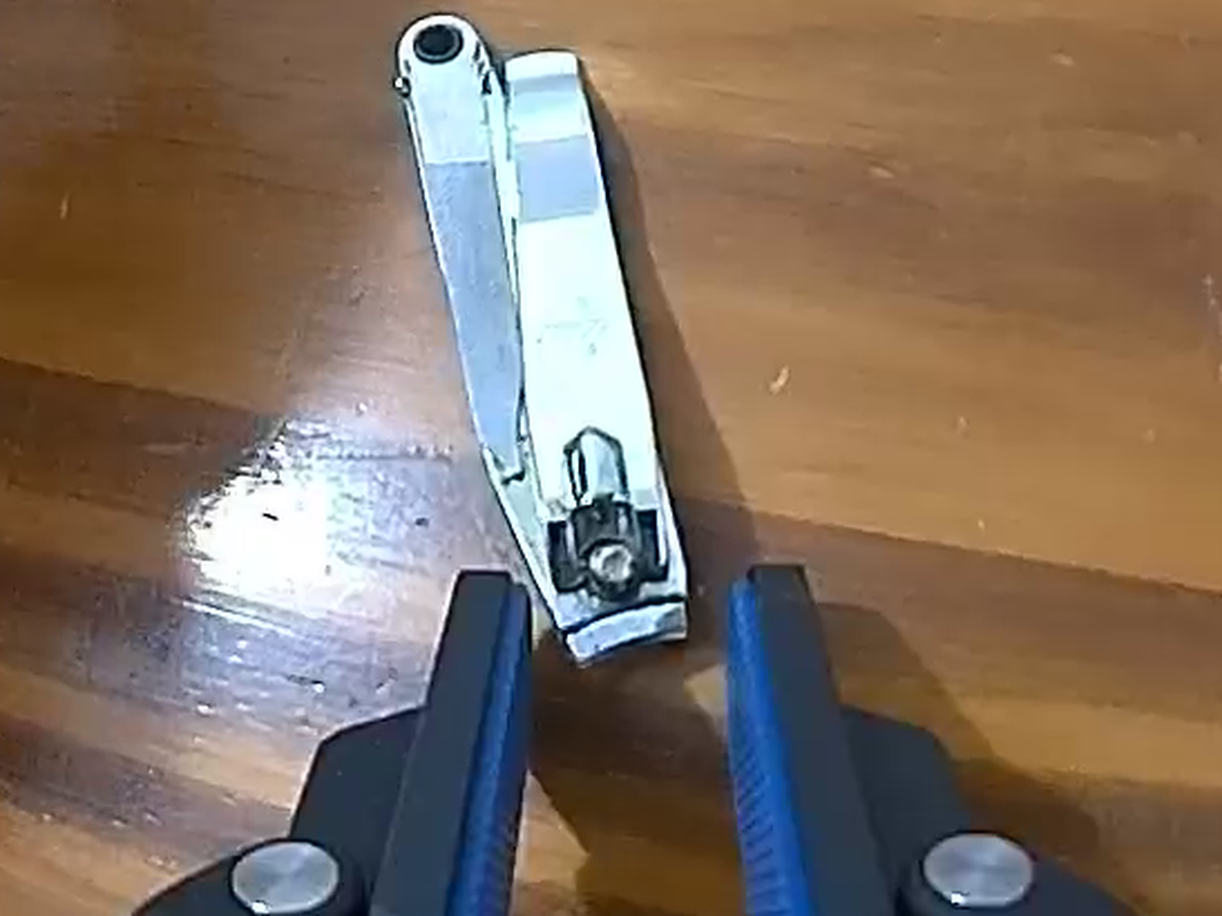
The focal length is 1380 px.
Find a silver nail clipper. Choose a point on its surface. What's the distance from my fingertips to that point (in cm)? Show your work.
Where the fingertips would meet: at (632, 641), depth ≈ 12.9 cm
Silver nail clipper: at (506, 135), depth ≈ 14.9 cm
Ahead = object depth - fingertip depth = 14.9 - 12.9 = 2.0 cm
Right of the fingertips ≈ -1.4 cm
Down from the fingertips ≈ -5.1 cm
Total distance = √(ahead² + right² + down²) = √(2.0² + (-1.4)² + (-5.1)²) = 5.7 cm
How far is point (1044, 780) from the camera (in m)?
0.119
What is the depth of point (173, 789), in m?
0.134
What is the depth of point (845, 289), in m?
0.141
